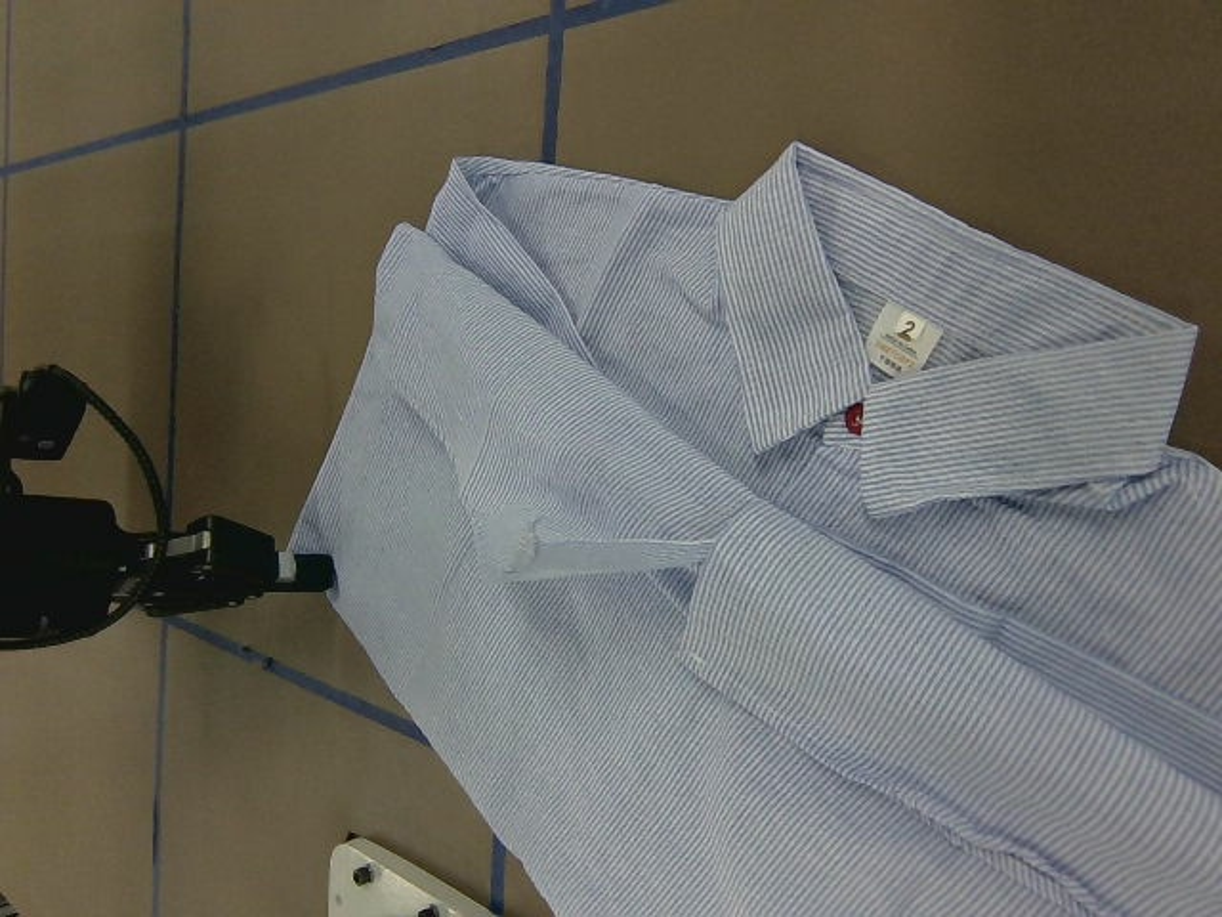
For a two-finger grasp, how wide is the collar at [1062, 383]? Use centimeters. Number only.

10.6

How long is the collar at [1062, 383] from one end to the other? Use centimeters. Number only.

17.5

